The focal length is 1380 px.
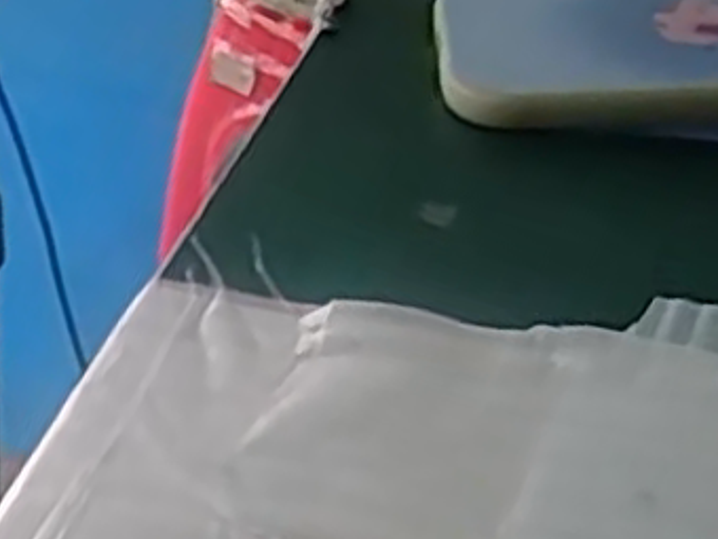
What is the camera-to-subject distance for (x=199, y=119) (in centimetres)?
123.8

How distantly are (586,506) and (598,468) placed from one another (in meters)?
0.01

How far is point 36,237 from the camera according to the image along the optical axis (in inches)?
38.01

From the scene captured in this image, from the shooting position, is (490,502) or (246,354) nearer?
(490,502)

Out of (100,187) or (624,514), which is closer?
(624,514)

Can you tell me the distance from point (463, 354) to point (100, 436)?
0.245 feet

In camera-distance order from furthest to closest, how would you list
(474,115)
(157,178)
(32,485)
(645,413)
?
(157,178) > (474,115) > (645,413) > (32,485)

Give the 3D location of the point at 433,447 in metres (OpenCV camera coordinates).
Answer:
(0.014, 0.033, 0.256)

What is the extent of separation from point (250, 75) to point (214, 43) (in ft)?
0.13

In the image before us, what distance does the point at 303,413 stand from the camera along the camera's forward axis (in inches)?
10.36

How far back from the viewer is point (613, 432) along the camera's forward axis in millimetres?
260

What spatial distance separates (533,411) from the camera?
0.27 m

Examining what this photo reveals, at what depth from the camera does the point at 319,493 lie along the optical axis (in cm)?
24.5

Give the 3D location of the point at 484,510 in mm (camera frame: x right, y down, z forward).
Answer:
(22, 43, 242)

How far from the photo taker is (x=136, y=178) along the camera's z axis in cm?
197.2

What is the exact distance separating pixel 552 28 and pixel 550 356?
0.16m

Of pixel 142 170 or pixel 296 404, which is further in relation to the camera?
pixel 142 170

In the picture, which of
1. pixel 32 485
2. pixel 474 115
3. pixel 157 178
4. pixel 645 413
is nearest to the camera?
pixel 32 485

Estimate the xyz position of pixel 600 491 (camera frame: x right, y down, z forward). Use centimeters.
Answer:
(4.4, 4.0, 24.7)

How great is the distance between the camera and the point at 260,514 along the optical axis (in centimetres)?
23.9

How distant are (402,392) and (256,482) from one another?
0.04 meters

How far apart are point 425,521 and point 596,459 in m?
0.04

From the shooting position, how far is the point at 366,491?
24.6 centimetres
